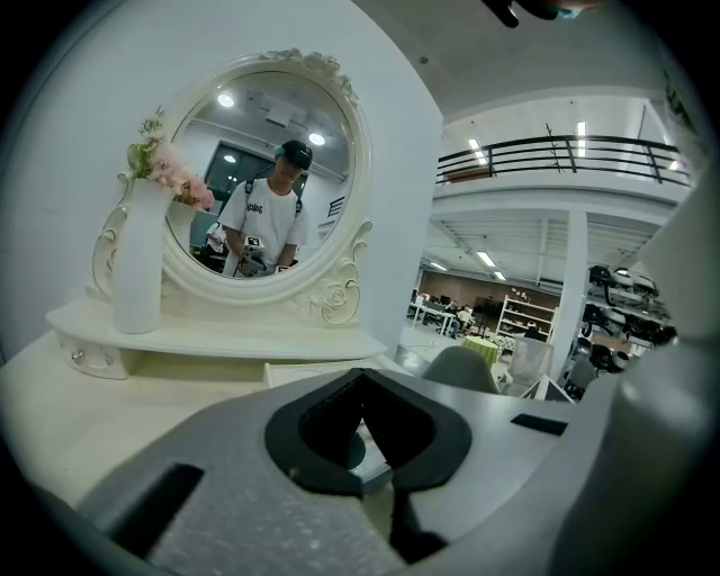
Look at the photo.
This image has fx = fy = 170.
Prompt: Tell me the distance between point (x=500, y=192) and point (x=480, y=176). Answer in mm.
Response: approximately 701 mm

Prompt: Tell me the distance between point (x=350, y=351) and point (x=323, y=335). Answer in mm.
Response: approximately 92 mm

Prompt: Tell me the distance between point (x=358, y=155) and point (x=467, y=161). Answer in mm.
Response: approximately 3253 mm

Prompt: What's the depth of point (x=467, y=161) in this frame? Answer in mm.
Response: approximately 2299 mm

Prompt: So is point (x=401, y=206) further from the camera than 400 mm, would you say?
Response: yes

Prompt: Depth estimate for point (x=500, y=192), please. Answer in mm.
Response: approximately 1747 mm

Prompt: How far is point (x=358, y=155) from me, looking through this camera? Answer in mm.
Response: approximately 412 mm

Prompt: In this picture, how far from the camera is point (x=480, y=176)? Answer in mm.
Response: approximately 2165 mm

